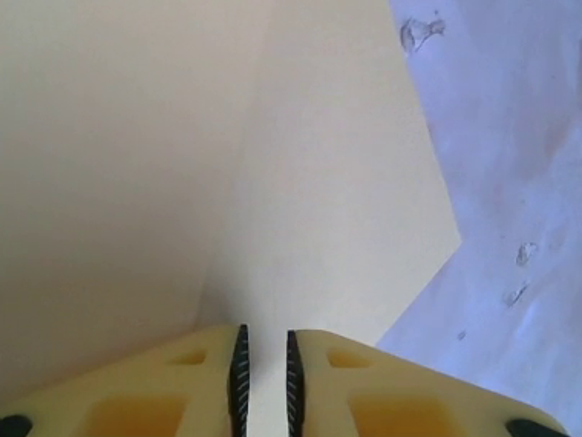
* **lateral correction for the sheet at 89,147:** left
